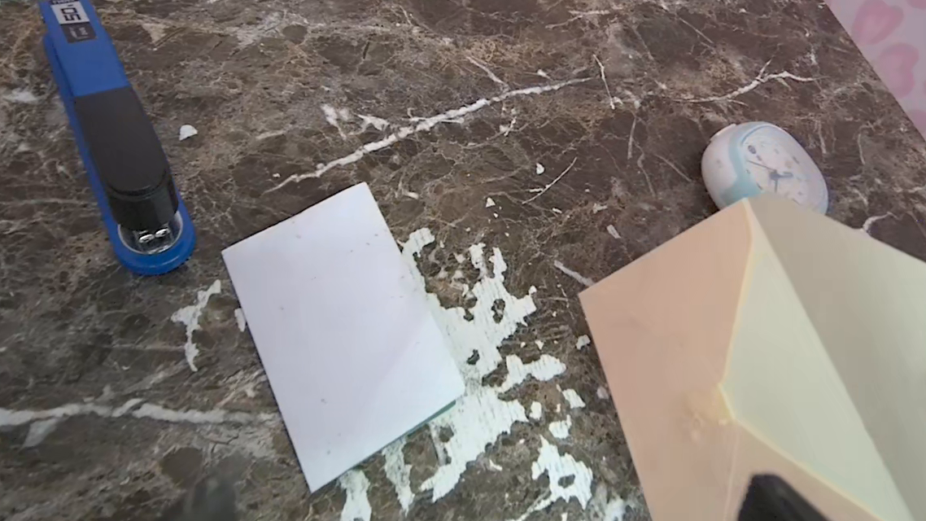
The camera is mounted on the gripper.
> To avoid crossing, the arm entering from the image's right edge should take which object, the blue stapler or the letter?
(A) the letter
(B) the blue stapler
A
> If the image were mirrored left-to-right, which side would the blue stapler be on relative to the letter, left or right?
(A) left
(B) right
B
